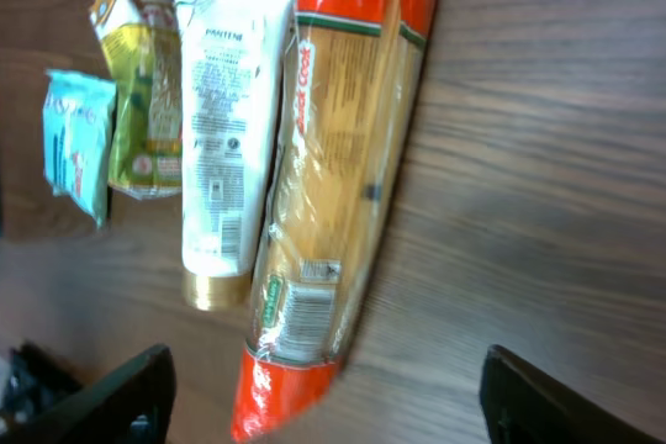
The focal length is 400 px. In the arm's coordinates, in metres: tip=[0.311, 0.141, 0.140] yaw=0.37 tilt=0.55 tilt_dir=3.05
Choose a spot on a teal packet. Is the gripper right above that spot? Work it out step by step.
Teal packet: pixel (80, 94)
Going straight down, the gripper lands at: (453, 238)
Error right in the picture: about -0.315 m
Error up in the picture: about 0.091 m
Picture right, in the arm's axes = (cos(yaw), sin(yaw)) = (cos(0.37), sin(0.37)) = (0.932, 0.362)
Picture up, in the arm's axes = (-sin(yaw), cos(yaw)) = (-0.362, 0.932)
Move = error right * picture right + error up * picture up = -0.315 * (0.932, 0.362) + 0.091 * (-0.362, 0.932) = (-0.327, -0.029) m
Goal = tip + move = (0.311, 0.141) + (-0.327, -0.029) = (-0.016, 0.112) m
Distance to move = sqrt((-0.327)^2 + (-0.029)^2) = 0.328 m
Lined up (within 0.02 m)? 0.328 >= 0.02, so no
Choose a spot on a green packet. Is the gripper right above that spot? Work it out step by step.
Green packet: pixel (136, 28)
Going straight down, the gripper lands at: (453, 238)
Error right in the picture: about -0.193 m
Error up in the picture: about 0.121 m
Picture right, in the arm's axes = (cos(yaw), sin(yaw)) = (cos(0.37), sin(0.37)) = (0.932, 0.362)
Picture up, in the arm's axes = (-sin(yaw), cos(yaw)) = (-0.362, 0.932)
Move = error right * picture right + error up * picture up = -0.193 * (0.932, 0.362) + 0.121 * (-0.362, 0.932) = (-0.224, 0.043) m
Goal = tip + move = (0.311, 0.141) + (-0.224, 0.043) = (0.087, 0.184) m
Distance to move = sqrt((-0.224)^2 + 0.043^2) = 0.228 m
Lined up (within 0.02 m)? 0.228 >= 0.02, so no
